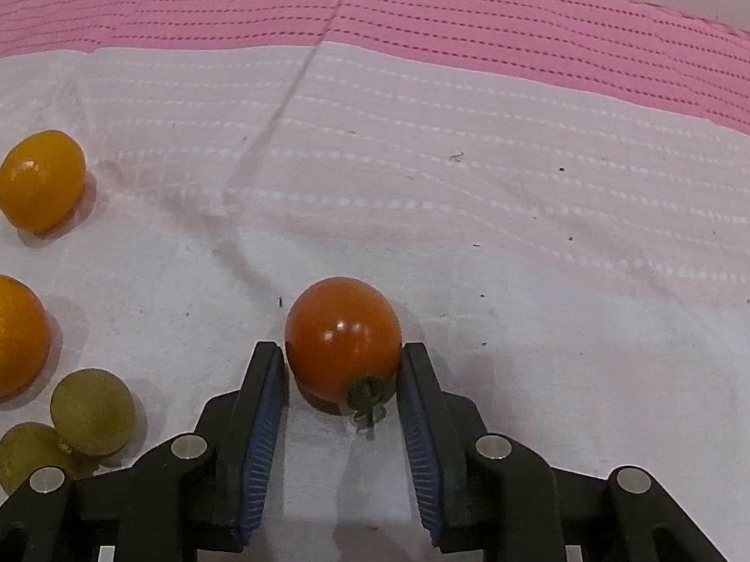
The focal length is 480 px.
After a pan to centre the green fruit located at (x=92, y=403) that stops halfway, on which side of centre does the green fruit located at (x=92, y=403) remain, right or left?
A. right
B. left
B
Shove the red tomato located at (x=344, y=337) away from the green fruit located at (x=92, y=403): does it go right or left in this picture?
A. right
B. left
A
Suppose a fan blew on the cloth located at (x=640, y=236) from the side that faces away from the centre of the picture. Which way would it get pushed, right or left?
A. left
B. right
A
